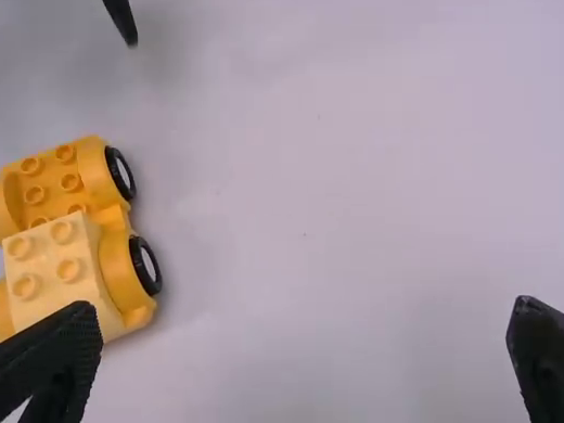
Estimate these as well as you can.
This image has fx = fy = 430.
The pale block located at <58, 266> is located 11 cm from the end effector's fingertips.
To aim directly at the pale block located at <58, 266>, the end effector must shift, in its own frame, down.
